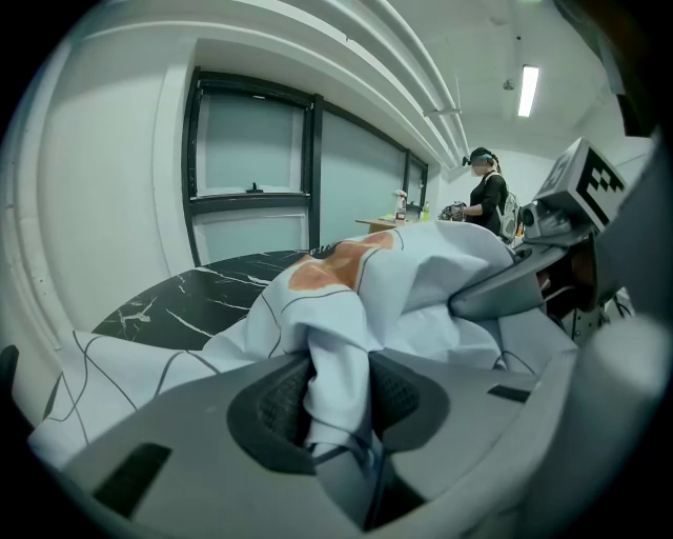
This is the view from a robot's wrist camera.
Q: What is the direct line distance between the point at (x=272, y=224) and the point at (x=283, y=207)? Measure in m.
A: 0.149
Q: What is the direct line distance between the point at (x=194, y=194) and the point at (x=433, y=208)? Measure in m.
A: 3.420
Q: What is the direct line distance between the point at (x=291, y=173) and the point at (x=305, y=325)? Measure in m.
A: 1.294
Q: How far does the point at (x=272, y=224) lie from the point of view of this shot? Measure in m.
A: 1.117
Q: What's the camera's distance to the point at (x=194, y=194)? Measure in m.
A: 0.680
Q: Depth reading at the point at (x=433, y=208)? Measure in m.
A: 2.654
